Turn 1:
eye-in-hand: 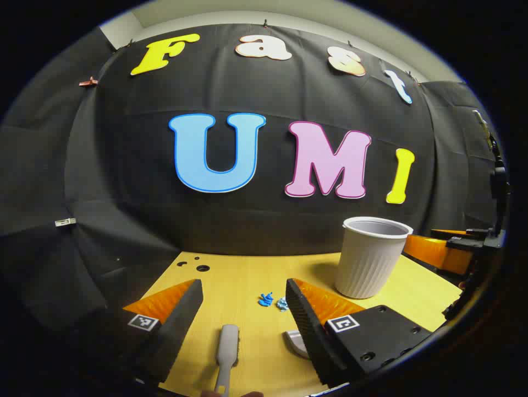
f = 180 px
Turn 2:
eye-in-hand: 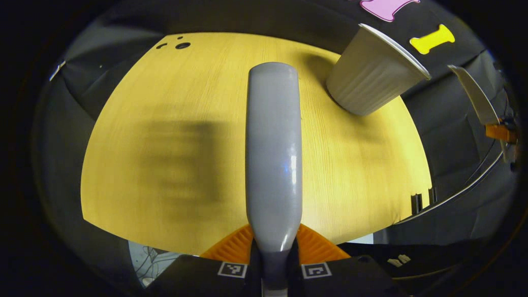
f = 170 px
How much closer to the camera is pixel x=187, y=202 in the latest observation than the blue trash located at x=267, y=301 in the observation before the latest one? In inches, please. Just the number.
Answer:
7.3
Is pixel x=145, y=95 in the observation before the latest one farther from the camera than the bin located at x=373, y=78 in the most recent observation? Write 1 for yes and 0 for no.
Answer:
1
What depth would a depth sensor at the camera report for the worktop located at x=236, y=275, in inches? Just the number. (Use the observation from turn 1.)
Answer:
22.9
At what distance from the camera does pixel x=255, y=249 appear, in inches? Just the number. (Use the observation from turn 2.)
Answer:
3.6
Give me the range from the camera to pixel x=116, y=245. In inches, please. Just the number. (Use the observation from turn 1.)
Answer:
21.1
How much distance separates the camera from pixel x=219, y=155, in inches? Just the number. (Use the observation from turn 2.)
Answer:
11.1
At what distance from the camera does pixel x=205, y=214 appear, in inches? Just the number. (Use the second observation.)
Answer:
9.3
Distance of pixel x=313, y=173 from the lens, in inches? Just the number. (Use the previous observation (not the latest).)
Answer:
25.8
